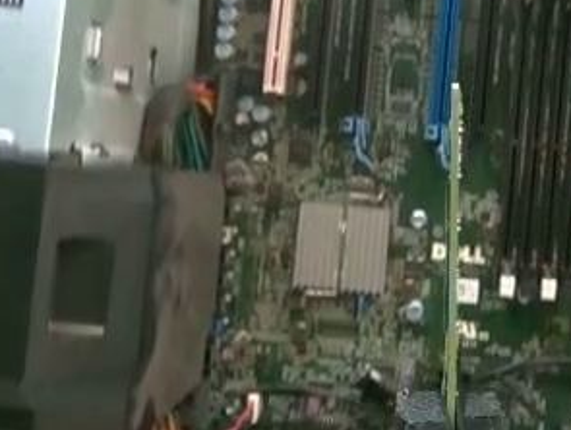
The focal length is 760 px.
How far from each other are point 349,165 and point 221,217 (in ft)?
0.220

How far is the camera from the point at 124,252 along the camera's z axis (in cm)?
26.8

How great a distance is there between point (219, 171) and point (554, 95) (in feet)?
0.543

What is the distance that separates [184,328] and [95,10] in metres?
0.131

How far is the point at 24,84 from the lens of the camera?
0.248 metres

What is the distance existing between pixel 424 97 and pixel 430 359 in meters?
0.129

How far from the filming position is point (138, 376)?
28.4 cm

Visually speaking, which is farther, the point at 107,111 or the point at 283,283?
the point at 283,283

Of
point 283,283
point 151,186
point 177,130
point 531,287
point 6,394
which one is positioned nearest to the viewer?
point 6,394

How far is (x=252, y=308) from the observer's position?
389mm

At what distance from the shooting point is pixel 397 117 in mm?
372

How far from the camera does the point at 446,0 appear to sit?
0.359m

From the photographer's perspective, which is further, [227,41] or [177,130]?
[227,41]

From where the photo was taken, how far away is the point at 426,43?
368 millimetres

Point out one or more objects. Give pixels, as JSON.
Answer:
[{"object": "ram", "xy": [455, 241]}]

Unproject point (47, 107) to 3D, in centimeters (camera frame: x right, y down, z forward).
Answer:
(-7.3, -3.4, 24.8)

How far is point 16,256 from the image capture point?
0.249 meters

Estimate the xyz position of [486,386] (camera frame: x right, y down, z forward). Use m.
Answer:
(0.098, 0.083, 0.370)
